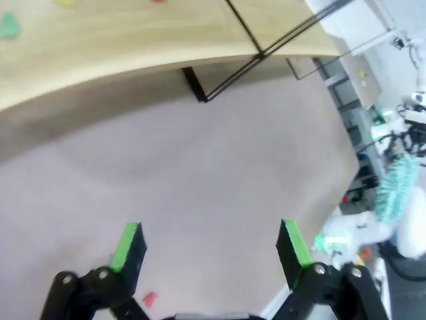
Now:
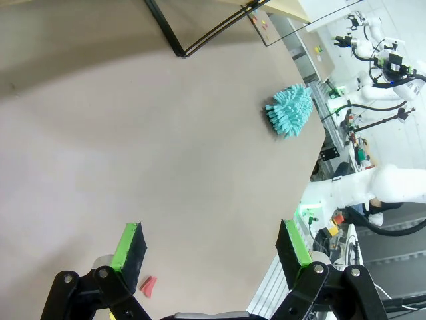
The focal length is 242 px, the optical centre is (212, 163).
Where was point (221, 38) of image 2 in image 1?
[249, 77]
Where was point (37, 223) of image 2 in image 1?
[67, 240]
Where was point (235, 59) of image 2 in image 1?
[261, 98]
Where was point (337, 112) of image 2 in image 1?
[379, 140]
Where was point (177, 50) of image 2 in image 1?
[199, 95]
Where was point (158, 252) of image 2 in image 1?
[162, 273]
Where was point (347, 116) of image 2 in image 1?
[390, 144]
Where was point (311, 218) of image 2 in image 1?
[334, 251]
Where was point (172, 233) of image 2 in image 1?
[176, 259]
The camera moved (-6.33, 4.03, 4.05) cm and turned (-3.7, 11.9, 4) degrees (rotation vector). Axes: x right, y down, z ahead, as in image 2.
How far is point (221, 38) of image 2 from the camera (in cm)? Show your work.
Same point in image 1: (249, 77)
Lens distortion: too large to triangulate
Depth by eye: about 49.3 cm
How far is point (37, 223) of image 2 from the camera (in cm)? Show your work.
Same point in image 1: (67, 240)
Lens distortion: too large to triangulate
Depth by eye: about 18.0 cm
